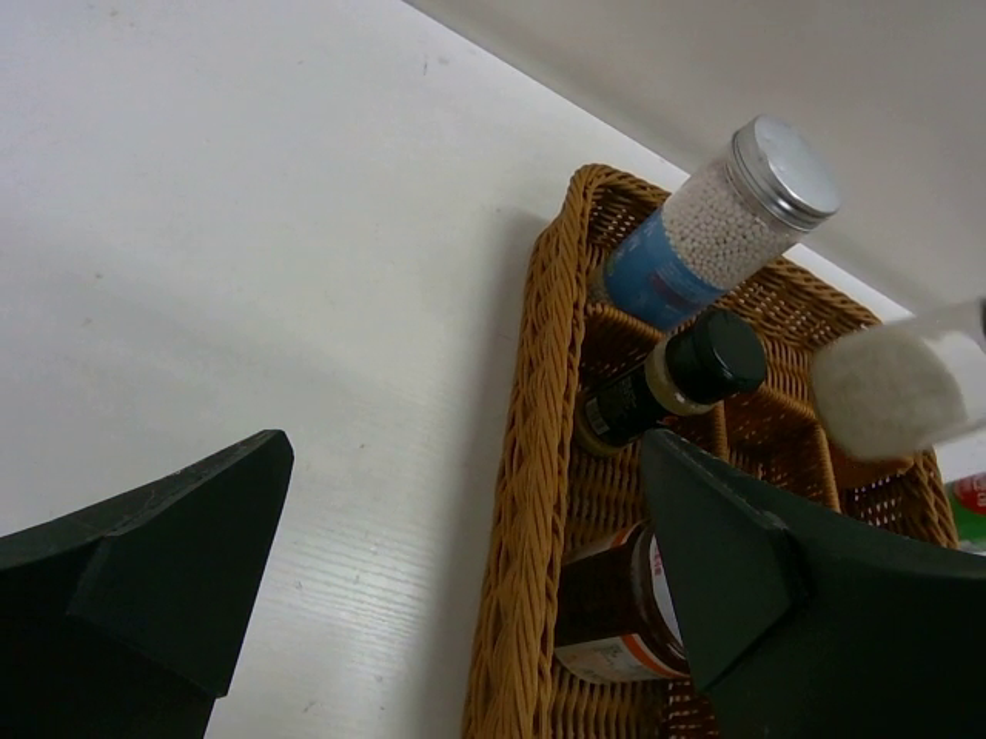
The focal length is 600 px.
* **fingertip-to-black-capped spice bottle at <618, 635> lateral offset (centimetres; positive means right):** 5.8
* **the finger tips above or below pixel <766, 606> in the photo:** above
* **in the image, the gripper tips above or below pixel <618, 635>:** above
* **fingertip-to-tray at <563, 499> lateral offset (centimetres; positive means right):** 3.9
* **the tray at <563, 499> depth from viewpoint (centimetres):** 25.1
